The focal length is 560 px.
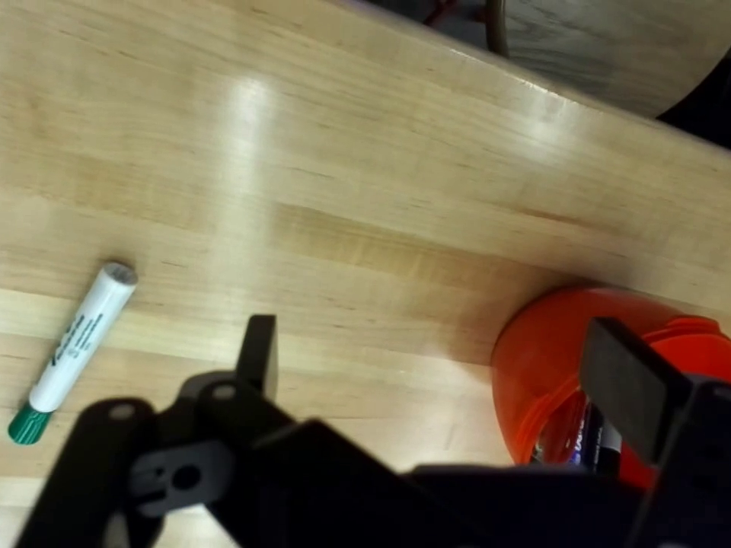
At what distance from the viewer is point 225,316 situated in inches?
12.04

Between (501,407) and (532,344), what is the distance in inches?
1.68

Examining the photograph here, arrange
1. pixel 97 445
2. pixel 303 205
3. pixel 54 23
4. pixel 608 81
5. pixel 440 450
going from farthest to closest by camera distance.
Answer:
pixel 608 81, pixel 440 450, pixel 303 205, pixel 54 23, pixel 97 445

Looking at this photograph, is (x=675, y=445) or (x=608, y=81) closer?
(x=675, y=445)

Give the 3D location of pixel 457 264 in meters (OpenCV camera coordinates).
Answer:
(0.053, -0.006, 0.330)

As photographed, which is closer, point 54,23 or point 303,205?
point 54,23

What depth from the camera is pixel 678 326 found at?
29.8 cm

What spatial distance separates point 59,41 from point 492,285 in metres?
0.26

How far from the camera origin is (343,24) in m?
0.25

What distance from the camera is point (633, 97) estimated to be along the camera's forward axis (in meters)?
0.70

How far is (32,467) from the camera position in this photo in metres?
0.32

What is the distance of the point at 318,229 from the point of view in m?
0.29

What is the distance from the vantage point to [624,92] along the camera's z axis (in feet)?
2.27

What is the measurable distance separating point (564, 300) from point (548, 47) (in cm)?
40.5

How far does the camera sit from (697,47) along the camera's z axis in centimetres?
68.6

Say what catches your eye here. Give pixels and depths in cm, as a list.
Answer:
- orange mug [530,364]: 32.5 cm
- white marker [80,336]: 27.0 cm

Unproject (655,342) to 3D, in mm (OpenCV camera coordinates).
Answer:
(150, 36, 302)

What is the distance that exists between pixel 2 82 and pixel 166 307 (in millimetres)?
128
